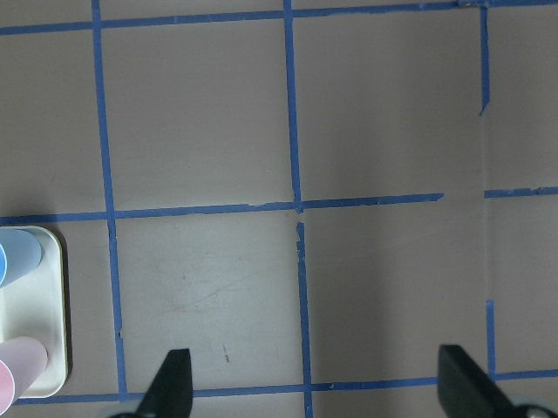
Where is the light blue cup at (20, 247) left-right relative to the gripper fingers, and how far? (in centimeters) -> 32 centimeters left
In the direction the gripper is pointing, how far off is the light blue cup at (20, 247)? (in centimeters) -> Roughly 31 centimeters
